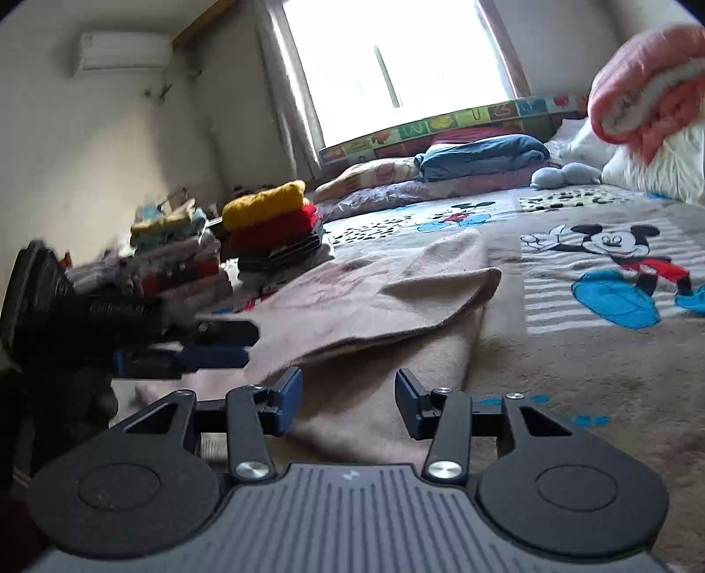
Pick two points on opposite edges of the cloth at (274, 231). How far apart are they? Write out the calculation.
True span ≈ 6.0 cm
Opposite edges: (270, 220), (280, 246)
Apparent span = √((280 - 270)² + (246 - 220)²) = 28 px
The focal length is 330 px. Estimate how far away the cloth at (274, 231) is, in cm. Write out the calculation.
Depth = focal length · true span / apparent span = 330 · 6.0 / 28 = 70.7 cm
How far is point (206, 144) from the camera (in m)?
2.181
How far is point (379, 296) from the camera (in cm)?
32.6
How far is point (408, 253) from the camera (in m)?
0.543
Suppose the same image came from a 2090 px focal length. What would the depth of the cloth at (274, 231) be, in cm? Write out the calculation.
Depth = focal length · true span / apparent span = 2090 · 6.0 / 28 = 447.9 cm
